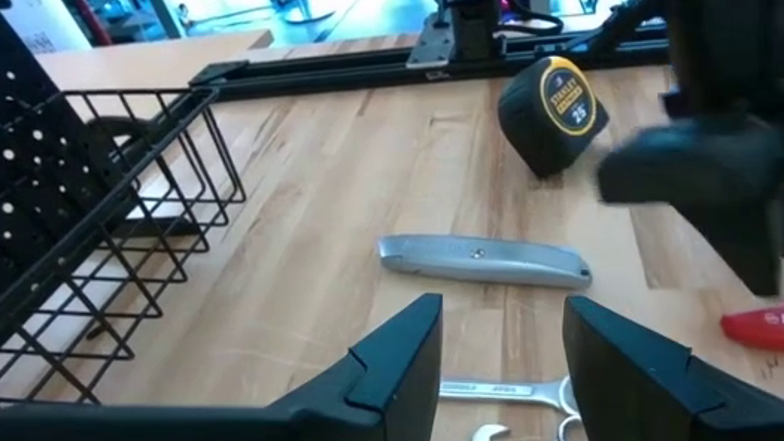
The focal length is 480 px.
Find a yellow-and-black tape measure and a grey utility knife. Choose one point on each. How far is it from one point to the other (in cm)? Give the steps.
Yellow-and-black tape measure: at (553, 113), depth ≈ 36.6 cm
Grey utility knife: at (485, 261), depth ≈ 31.6 cm
Offset in the image plane ≈ 12.2 cm
Depth offset = 36.6 - 31.6 = 5.0 cm
Distance = √(offset in the image plane² + depth offset²) = √(12.2² + 5.0²) = 13.2 cm
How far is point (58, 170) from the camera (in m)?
0.348
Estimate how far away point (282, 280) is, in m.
0.351
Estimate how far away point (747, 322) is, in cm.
26.4
